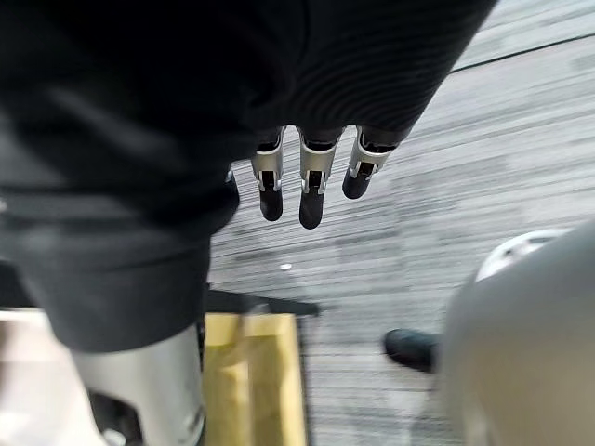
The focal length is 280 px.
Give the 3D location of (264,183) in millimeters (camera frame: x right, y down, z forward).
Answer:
(-14, -27, 147)

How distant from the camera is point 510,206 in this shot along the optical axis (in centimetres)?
50.5

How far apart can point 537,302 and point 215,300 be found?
25.9 cm

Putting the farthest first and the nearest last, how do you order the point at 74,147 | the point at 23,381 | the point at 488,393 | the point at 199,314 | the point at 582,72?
the point at 582,72
the point at 23,381
the point at 488,393
the point at 199,314
the point at 74,147

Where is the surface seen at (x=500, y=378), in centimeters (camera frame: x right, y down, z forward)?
(10.5, 7.1, 14.0)

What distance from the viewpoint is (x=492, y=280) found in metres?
0.172

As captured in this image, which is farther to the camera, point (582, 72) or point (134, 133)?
point (582, 72)

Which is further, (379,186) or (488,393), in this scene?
(379,186)

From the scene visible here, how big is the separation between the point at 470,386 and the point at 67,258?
0.198m

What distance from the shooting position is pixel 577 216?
466mm

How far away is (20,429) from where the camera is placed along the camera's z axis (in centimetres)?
17.6

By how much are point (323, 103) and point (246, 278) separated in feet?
2.088

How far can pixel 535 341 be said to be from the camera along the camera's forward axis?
0.409 feet

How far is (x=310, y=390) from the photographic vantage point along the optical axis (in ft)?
1.842

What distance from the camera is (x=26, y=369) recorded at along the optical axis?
0.180 m

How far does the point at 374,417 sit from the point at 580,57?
0.771m

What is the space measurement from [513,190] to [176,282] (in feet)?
2.054

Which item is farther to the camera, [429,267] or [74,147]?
[429,267]

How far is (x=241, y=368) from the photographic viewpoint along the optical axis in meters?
0.345

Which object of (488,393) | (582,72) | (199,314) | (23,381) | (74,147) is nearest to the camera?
(74,147)

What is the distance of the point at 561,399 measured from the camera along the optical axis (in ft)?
0.361

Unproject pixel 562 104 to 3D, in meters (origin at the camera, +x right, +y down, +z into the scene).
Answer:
(0.497, -0.239, 0.503)

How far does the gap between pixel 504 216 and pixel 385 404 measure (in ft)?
1.318
